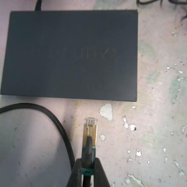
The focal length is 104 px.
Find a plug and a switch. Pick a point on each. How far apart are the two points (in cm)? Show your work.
Plug: at (90, 128), depth ≈ 9.8 cm
Switch: at (70, 55), depth ≈ 12.5 cm
Offset in the image plane ≈ 7.9 cm
Depth offset = 12.5 − 9.8 = 2.7 cm
Distance = √(offset in the image plane² + depth offset²) = √(7.9² + 2.7²) = 8.3 cm
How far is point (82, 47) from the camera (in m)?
0.125
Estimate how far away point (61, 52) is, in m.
0.126
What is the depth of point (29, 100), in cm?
14.8
